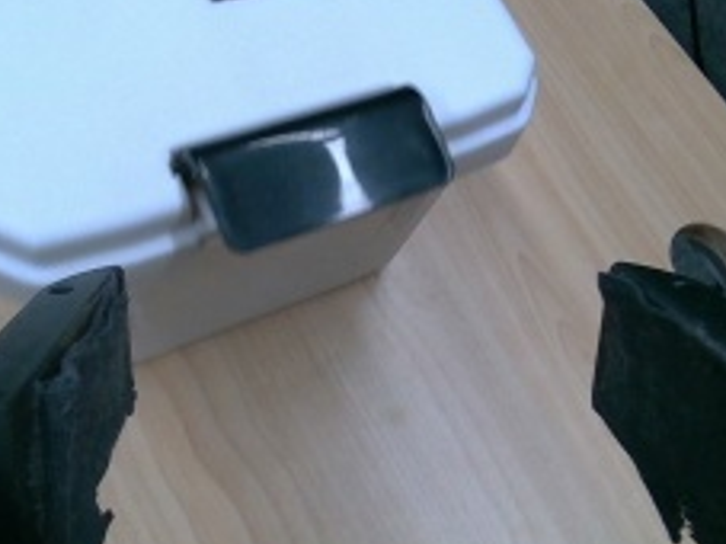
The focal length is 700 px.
Q: In a mirror-image copy of this picture, where would the lid be relative to the black clip: right or left?
A: right
Q: Which way would a fan aimed from the black clip at the lid push the air, right or left as seen by the camera?
A: left
Q: Pulling a blind down over this picture from the top, which disappears first: the black clip or the lid?
A: the lid
